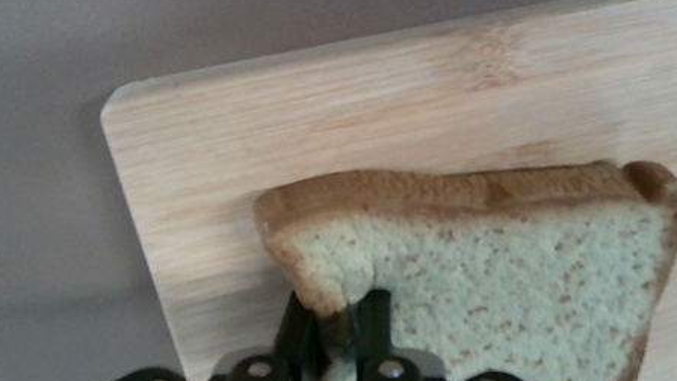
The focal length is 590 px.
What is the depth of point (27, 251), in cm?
15.8
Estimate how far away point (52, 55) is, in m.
0.145
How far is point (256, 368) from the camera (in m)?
0.117
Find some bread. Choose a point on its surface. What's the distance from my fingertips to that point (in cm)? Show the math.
Where the fingertips would meet: pixel (342, 327), depth ≈ 16.4 cm
Bread: pixel (526, 274), depth ≈ 15.5 cm
Forward = object depth − fingertip depth = 15.5 − 16.4 = -0.9 cm
Right of the fingertips ≈ 4.9 cm
Down from the fingertips ≈ -1.7 cm
Straight-line distance = √(forward² + right² + down²) = √((-0.9)² + 4.9² + (-1.7)²) = 5.3 cm
